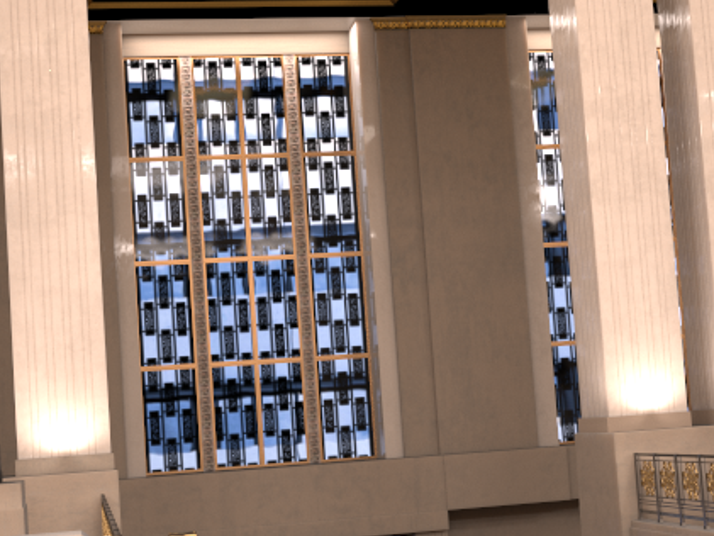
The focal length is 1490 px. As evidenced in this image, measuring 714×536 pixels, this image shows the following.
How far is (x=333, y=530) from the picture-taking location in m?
18.2

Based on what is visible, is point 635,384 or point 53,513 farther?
point 635,384

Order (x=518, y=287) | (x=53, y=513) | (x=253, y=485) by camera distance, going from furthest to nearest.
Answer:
(x=518, y=287)
(x=253, y=485)
(x=53, y=513)

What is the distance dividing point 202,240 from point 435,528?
15.5ft

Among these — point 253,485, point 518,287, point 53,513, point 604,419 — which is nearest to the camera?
point 53,513

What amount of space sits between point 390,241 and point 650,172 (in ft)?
22.3

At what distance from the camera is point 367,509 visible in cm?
1828

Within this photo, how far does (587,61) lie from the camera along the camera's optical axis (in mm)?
12630

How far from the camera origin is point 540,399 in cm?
1925

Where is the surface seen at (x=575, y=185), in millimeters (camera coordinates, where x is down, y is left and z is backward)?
(-708, -1890, -12874)

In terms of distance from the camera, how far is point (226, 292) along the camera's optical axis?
63.2ft

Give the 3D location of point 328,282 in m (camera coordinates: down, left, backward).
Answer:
(0.19, 0.37, -19.51)

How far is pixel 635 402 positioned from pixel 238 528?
23.0 feet

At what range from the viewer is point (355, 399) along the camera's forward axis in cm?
1941

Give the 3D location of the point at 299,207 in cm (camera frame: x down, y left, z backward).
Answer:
(-78, 75, -1953)

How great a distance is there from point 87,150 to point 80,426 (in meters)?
2.16

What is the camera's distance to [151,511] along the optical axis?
58.5ft

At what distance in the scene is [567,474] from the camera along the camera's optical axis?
61.6 ft

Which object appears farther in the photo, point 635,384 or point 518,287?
point 518,287

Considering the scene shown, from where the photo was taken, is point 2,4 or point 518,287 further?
point 518,287

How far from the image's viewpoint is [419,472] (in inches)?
726

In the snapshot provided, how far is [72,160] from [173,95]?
7.78 meters

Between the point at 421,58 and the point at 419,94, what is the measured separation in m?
0.47
